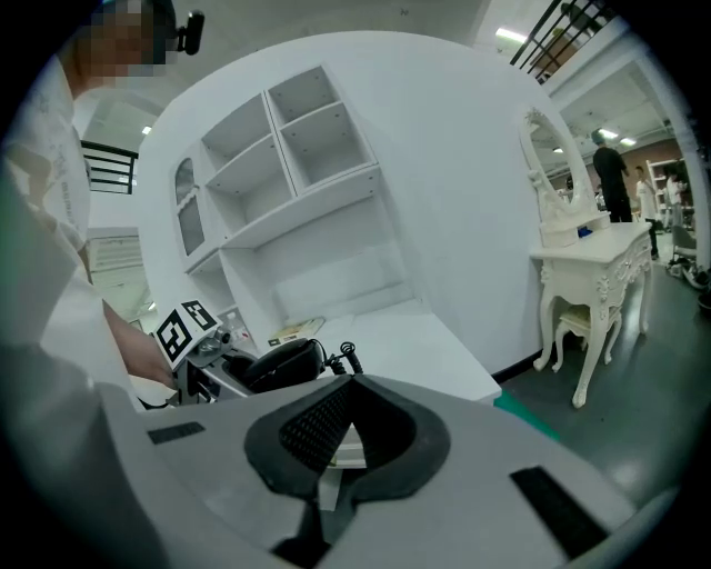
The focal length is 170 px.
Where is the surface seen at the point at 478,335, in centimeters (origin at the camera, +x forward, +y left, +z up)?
(72.9, -61.7, -23.9)

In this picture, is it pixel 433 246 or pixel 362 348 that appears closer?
pixel 362 348

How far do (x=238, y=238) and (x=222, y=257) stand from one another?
4.00 inches

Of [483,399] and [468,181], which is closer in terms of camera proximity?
[483,399]

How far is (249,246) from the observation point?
689 mm

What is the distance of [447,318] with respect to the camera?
0.728 m

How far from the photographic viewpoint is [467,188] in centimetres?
60.0

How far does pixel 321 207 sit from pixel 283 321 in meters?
0.584

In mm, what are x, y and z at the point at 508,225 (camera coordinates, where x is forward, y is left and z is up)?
(605, -715, 298)

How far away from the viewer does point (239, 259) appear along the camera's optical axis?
2.110ft

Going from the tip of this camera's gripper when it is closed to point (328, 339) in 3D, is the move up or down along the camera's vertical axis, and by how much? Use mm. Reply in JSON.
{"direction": "down", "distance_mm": 128}

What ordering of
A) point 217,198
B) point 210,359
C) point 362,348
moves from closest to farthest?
point 210,359 < point 362,348 < point 217,198

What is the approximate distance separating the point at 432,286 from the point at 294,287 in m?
0.638

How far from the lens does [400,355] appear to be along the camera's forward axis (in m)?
0.360

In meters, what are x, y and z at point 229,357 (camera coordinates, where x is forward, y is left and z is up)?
(0.213, 0.198, -0.107)

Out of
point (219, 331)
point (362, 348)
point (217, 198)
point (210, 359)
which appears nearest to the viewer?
point (210, 359)

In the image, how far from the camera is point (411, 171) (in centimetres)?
61.7

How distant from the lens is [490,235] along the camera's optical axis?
629mm

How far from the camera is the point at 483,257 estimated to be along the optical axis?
654mm

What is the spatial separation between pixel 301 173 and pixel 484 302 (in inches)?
38.65

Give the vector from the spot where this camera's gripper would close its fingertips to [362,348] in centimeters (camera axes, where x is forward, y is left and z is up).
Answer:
(34.0, -2.4, -11.3)

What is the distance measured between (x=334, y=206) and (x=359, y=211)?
108mm

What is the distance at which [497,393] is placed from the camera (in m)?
0.175

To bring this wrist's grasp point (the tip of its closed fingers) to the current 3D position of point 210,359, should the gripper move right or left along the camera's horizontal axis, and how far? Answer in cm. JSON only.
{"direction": "left", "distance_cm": 19.1}

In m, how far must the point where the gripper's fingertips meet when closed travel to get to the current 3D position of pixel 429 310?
0.481

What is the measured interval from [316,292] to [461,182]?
2.733 ft

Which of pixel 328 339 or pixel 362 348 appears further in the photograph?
pixel 328 339
